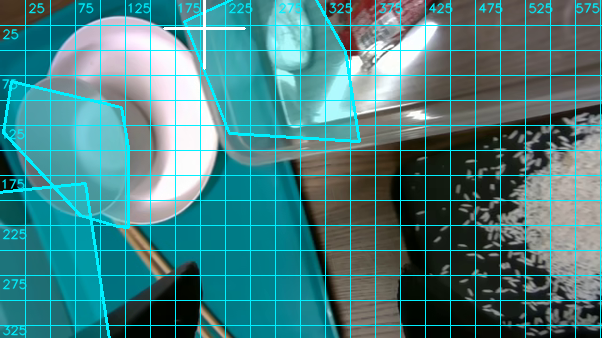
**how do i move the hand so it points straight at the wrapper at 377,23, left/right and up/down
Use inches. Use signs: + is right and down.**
[+2.3, -3.0]

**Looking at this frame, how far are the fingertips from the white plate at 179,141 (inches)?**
9.0

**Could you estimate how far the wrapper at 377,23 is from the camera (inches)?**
8.9

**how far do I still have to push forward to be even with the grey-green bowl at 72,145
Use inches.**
8.4

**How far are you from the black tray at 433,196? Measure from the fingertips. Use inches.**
7.2

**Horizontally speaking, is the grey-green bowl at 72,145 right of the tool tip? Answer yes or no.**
no

